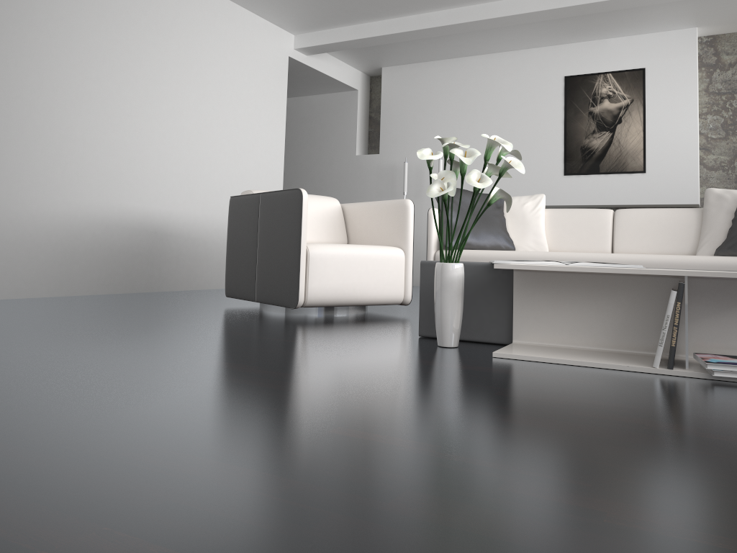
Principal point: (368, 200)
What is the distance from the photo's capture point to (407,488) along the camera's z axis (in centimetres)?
92

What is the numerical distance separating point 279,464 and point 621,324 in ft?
5.29

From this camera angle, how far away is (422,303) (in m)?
2.62

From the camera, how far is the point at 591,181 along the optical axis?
20.2ft

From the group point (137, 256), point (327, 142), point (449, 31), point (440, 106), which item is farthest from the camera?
point (327, 142)

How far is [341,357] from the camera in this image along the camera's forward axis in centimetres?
205

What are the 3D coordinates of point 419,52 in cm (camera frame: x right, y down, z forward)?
(55, -158, 678)

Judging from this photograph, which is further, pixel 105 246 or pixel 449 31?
pixel 449 31

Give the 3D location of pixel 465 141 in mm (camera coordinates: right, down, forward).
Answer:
(1040, -633, 6806)

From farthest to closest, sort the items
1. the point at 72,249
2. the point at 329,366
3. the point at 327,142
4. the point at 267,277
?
1. the point at 327,142
2. the point at 72,249
3. the point at 267,277
4. the point at 329,366

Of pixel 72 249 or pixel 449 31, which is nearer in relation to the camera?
pixel 72 249

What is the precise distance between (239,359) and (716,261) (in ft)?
9.12

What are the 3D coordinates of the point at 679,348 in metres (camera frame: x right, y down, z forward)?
(1.05, 0.50, 2.15)

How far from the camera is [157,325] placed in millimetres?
2744

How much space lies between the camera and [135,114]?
182 inches

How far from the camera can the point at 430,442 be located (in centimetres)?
115

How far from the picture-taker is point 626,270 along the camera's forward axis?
198 centimetres

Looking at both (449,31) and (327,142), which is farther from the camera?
(327,142)

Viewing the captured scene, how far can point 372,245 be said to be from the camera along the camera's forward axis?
152 inches

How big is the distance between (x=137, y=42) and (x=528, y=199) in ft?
10.1

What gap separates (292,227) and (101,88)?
2.04 metres

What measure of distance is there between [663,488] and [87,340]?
6.29ft

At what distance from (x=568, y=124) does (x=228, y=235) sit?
3.87 meters
